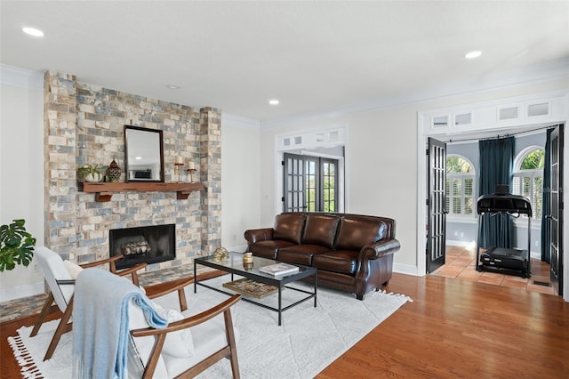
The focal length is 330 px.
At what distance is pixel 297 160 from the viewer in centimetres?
715

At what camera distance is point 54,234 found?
395cm

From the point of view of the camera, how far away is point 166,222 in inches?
213

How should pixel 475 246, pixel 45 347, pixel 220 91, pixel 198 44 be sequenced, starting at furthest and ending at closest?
pixel 475 246 > pixel 220 91 > pixel 198 44 > pixel 45 347

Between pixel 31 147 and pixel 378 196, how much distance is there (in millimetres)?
4742

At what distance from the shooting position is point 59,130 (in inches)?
158

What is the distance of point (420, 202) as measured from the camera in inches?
190

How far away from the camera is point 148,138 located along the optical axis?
16.9 feet

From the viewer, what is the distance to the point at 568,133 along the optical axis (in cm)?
375

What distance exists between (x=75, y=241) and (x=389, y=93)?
4.71m

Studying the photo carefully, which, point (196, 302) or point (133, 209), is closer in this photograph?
point (196, 302)

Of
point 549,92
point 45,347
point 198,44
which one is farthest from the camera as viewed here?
point 549,92

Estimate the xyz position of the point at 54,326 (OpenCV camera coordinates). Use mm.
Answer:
(-2147, 1275, 3113)

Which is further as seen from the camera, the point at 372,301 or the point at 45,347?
the point at 372,301

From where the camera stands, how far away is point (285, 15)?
2725 millimetres

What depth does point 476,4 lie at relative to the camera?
2.58 m

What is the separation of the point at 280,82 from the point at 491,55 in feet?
7.98

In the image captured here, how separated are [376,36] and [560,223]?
10.1ft

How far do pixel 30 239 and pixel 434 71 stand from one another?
16.1 feet

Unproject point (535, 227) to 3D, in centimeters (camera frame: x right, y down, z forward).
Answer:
(483, 73, 641)

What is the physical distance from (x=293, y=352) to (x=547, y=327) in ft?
7.87

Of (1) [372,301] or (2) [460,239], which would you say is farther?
(2) [460,239]

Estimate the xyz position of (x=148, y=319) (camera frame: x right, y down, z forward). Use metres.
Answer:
(-0.67, 0.64, 1.63)
